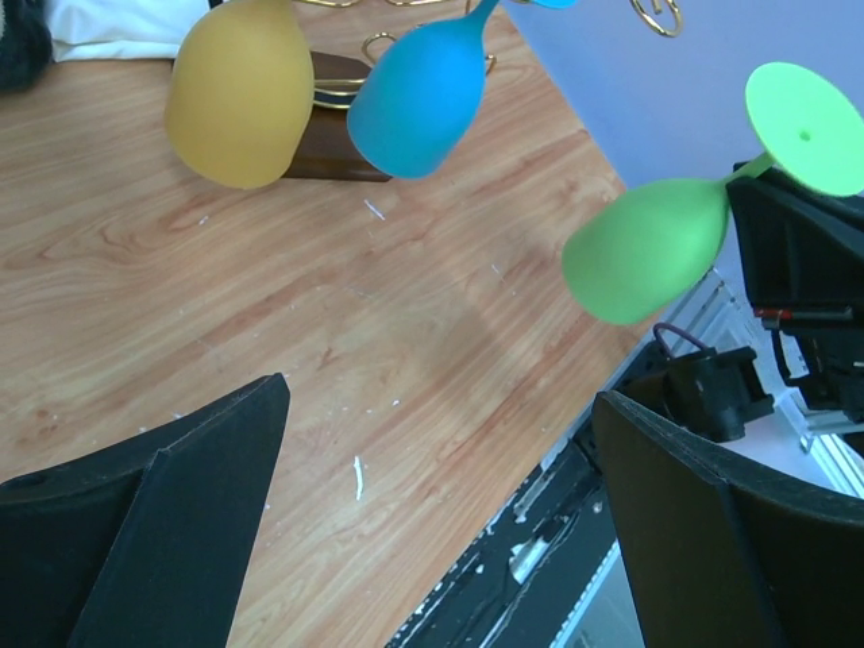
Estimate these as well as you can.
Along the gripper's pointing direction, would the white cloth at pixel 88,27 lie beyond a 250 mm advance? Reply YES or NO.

YES

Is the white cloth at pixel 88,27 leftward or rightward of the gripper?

left

